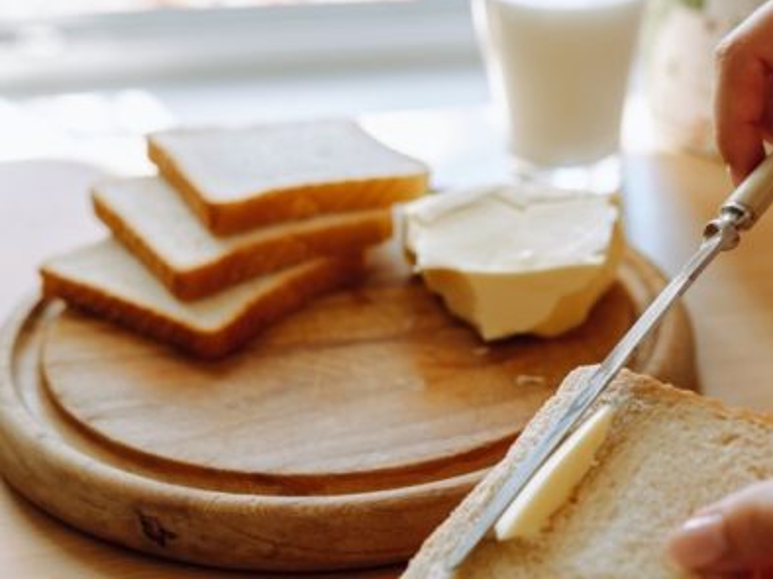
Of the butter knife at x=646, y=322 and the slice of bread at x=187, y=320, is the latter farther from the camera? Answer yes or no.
yes

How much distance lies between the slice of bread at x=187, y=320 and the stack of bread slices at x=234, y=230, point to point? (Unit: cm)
5.2

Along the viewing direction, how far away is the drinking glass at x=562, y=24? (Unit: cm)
93.2

